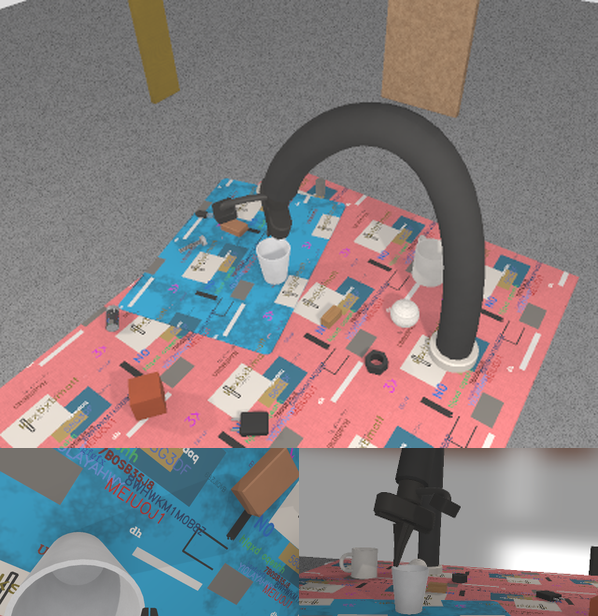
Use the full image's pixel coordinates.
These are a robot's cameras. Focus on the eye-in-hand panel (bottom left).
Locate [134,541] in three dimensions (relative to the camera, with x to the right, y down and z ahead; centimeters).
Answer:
(-1.4, 0.9, 21.0)

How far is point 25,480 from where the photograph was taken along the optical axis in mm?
170

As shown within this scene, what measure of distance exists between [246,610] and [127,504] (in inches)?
7.93

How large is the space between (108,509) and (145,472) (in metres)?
0.045

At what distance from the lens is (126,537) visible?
0.677ft

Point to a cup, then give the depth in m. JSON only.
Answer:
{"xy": [77, 583], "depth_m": 0.201}

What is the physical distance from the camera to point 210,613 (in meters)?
0.265

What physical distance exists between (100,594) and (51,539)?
0.060 metres

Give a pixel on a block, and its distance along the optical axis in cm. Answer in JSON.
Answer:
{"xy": [266, 481], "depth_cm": 21.1}

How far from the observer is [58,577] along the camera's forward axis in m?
0.195

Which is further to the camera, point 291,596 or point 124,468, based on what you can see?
point 291,596

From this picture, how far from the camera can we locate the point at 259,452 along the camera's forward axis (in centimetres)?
22.2

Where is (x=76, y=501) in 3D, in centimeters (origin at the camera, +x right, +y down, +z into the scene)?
(-5.9, -2.5, 18.5)

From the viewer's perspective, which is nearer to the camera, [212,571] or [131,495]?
[131,495]

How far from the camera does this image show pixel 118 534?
0.204m

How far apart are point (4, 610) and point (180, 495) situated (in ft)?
0.597

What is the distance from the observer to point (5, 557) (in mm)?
181

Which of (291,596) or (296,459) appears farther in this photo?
(291,596)

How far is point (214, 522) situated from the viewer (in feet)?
0.754
